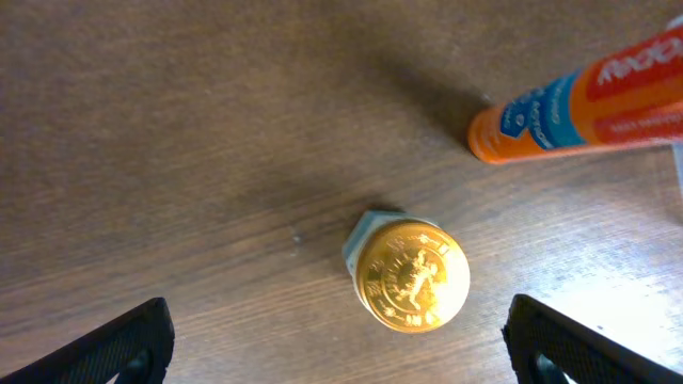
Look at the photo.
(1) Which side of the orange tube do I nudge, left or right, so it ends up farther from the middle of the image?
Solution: left
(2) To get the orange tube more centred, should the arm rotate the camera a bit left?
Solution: no
